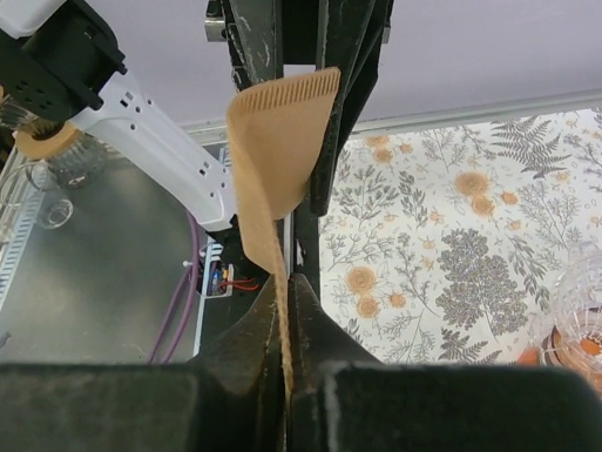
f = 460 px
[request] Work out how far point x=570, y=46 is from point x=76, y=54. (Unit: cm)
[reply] 70.7
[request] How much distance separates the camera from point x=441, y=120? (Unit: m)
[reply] 0.776
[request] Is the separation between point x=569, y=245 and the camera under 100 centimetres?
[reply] yes
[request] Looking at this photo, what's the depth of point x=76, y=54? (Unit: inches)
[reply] 15.2
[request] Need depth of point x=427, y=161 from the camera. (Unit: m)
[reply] 0.713
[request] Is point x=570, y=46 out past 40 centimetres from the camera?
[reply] yes
